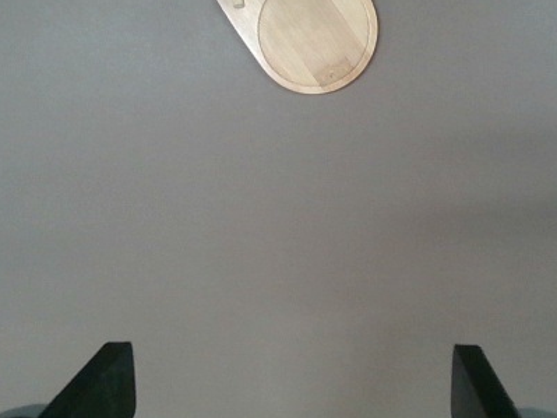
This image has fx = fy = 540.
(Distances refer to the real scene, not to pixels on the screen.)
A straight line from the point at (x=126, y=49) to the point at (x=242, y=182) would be 20 centimetres long.
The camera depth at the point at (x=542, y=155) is 58 centimetres.
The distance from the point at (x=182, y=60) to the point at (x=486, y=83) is 34 centimetres.
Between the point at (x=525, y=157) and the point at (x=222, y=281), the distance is 38 centimetres.
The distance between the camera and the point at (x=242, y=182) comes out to 63 centimetres.
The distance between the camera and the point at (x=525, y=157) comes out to 58 centimetres.
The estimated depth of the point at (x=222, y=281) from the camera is 66 centimetres.
